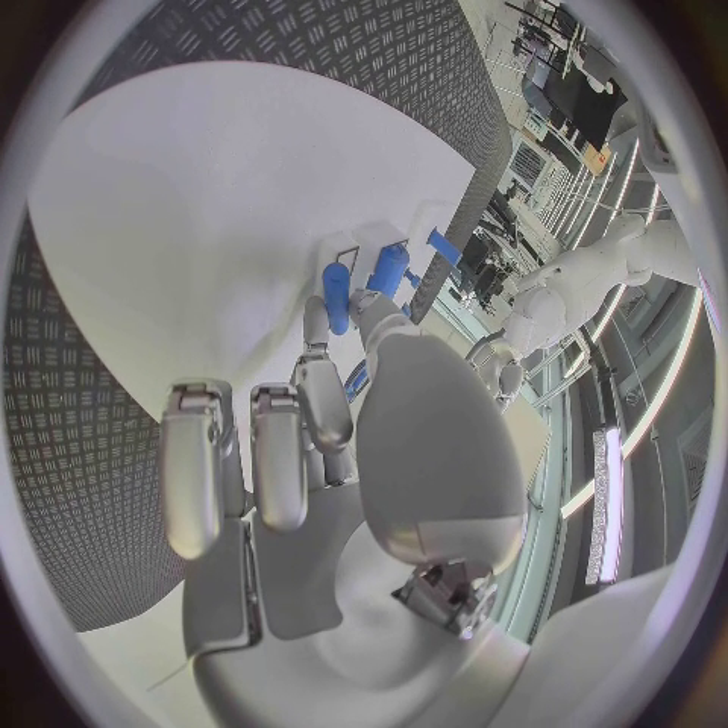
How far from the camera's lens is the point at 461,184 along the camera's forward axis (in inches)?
8.51

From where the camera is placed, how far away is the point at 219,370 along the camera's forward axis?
10.0 centimetres

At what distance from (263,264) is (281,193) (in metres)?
0.028

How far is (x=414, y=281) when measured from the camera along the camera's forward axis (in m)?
0.230

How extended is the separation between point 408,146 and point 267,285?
0.385 feet

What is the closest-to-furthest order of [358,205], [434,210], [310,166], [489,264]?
[310,166] < [358,205] < [434,210] < [489,264]

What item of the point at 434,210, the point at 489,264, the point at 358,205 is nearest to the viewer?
the point at 358,205

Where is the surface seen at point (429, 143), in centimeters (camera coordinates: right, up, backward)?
(5.7, 13.7, -11.7)

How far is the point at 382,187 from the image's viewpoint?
0.377 feet

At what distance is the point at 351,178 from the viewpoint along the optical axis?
92 millimetres

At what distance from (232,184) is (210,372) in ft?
0.254

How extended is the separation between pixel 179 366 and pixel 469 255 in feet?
6.459

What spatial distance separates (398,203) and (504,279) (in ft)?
6.394

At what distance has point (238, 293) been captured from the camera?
0.084 m

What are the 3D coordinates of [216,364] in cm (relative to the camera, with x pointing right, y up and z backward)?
(-7.6, -0.1, -9.6)

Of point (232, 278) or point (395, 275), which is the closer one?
point (232, 278)

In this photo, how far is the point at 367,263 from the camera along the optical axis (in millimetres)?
132

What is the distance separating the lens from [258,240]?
0.250 ft

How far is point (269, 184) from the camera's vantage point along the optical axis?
2.51 inches

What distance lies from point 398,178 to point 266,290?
10.9 centimetres

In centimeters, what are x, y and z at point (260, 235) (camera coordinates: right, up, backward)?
(-4.1, 4.4, -7.5)

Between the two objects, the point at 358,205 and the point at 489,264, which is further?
the point at 489,264

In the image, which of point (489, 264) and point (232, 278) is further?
point (489, 264)
